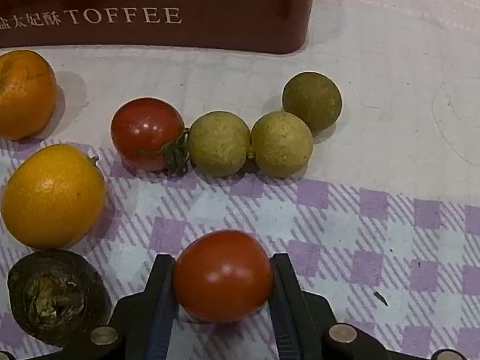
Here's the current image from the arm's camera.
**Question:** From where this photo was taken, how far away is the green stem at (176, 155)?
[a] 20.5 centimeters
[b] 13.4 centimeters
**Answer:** b

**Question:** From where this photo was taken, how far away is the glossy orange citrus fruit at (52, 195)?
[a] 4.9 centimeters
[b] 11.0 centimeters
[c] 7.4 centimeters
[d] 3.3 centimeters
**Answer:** b

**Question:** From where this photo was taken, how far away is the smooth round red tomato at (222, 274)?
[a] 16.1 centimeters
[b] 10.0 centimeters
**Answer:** b

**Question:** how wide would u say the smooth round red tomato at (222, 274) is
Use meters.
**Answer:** 0.029 meters.

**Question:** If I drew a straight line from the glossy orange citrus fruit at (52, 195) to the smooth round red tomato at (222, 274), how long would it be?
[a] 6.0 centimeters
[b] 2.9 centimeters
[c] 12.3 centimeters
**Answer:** a

